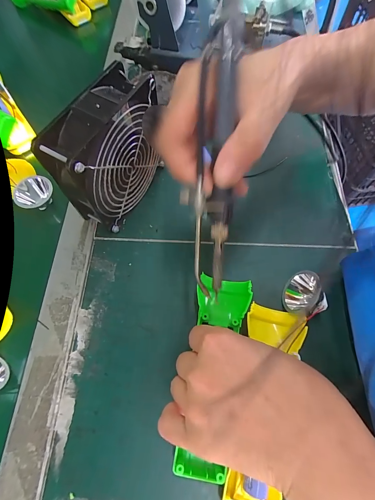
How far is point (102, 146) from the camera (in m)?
0.233
